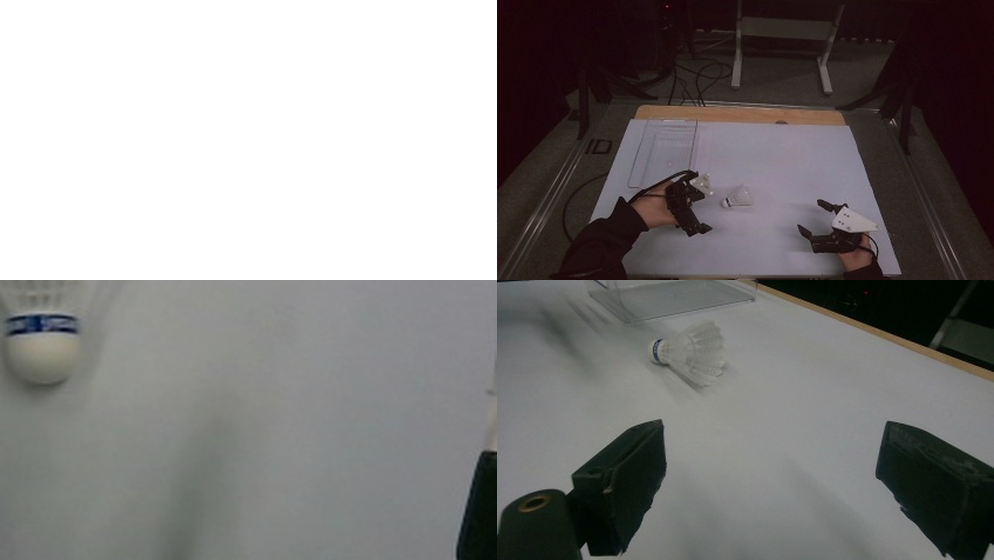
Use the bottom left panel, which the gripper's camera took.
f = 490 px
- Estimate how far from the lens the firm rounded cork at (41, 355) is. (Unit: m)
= 0.163
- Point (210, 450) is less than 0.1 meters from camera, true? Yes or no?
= No.
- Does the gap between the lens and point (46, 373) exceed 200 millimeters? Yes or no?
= No.
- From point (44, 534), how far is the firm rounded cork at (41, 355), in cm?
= 6.5
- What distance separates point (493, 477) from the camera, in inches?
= 3.4
